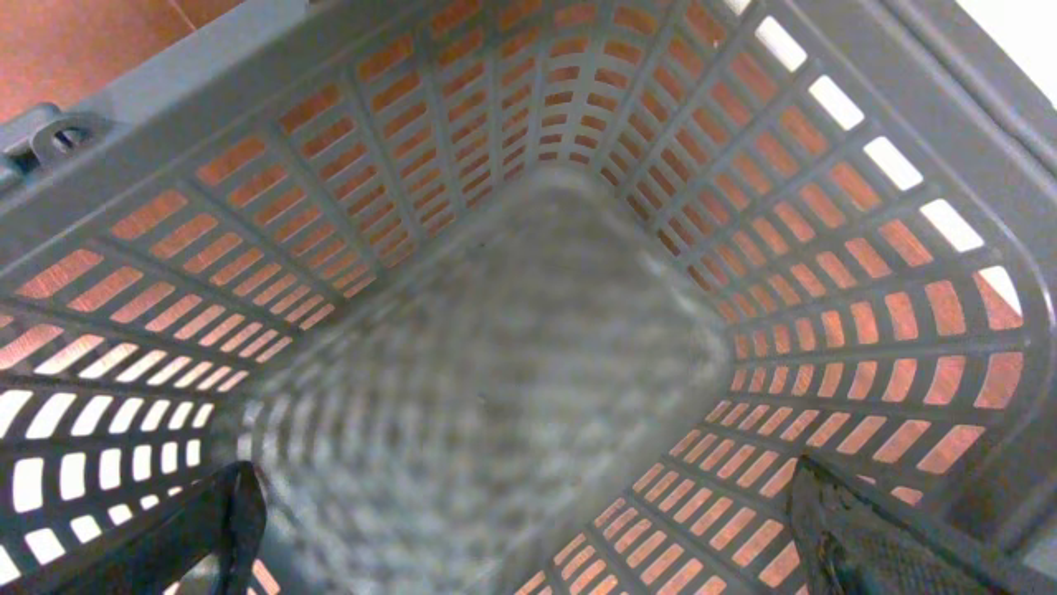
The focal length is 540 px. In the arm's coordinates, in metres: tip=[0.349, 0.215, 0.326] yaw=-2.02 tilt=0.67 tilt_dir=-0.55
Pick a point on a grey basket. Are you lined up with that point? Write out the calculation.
Grey basket: pixel (441, 250)
Where the gripper would land if it went straight down: (492, 431)
Gap right in the picture ≈ -0.043 m
Gap up in the picture ≈ 0.135 m
Picture right, in the arm's axes = (cos(yaw), sin(yaw)) = (cos(-2.02), sin(-2.02)) = (-0.434, -0.901)
Picture up, in the arm's axes = (-sin(yaw), cos(yaw)) = (0.901, -0.434)
Move = gap right × picture right + gap up × picture up = -0.043 × (-0.434, -0.901) + 0.135 × (0.901, -0.434) = (0.140, -0.020) m
New position = tip + move = (0.349, 0.215) + (0.140, -0.020) = (0.489, 0.195) m
Distance to move = √(0.140² + (-0.020)²) = 0.141 m
Lined up (within 0.02 m)? 0.141 ≥ 0.02, so no
